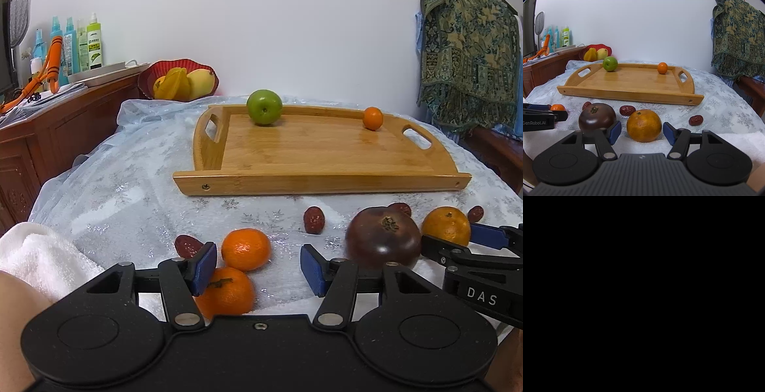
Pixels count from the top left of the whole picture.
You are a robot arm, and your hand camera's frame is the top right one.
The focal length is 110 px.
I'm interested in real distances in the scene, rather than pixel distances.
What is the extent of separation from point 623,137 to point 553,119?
10.8 cm

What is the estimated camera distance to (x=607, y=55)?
2.063 ft

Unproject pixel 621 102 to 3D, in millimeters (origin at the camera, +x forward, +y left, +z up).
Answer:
(249, 47, -13)

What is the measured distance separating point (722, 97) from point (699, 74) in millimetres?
244

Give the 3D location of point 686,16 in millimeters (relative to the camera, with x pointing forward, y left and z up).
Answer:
(575, -290, 533)

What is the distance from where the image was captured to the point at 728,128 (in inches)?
6.95

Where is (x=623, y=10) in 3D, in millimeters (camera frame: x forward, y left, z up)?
(608, 133, 604)

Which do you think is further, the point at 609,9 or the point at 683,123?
the point at 609,9

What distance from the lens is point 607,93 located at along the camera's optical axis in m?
0.242

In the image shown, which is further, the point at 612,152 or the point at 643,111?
the point at 643,111

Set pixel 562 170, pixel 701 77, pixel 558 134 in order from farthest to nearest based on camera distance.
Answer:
1. pixel 701 77
2. pixel 558 134
3. pixel 562 170

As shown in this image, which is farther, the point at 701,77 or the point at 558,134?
the point at 701,77

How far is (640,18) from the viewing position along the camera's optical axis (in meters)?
0.630

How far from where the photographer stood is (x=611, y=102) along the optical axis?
24.7 centimetres

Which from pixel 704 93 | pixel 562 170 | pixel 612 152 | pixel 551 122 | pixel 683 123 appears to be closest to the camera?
pixel 562 170

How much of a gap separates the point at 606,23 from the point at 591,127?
80.5cm

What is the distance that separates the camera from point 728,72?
553 mm

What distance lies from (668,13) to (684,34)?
0.181 meters

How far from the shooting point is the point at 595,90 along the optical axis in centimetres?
24.1

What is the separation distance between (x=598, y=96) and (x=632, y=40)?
0.605 meters

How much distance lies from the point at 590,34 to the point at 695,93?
850 mm

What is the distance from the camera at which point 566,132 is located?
5.85 inches

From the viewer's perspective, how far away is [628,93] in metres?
0.236
